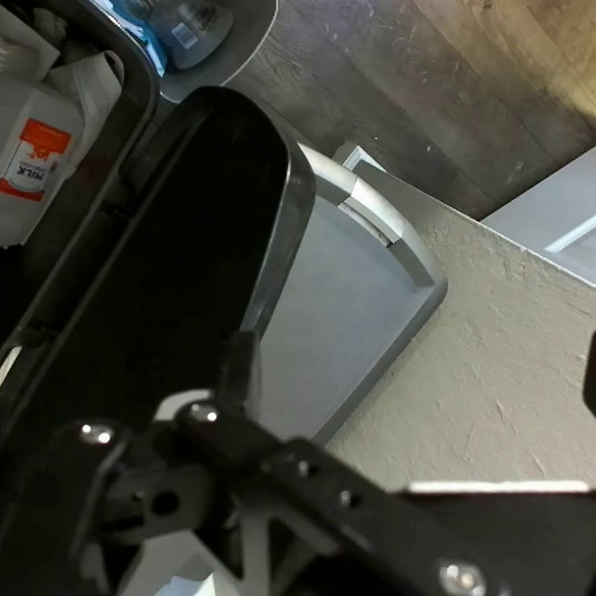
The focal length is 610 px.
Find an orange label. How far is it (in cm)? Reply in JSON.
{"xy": [44, 139], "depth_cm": 76.1}
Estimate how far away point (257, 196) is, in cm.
37.3
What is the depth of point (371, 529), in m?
0.080
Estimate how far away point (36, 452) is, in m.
0.513
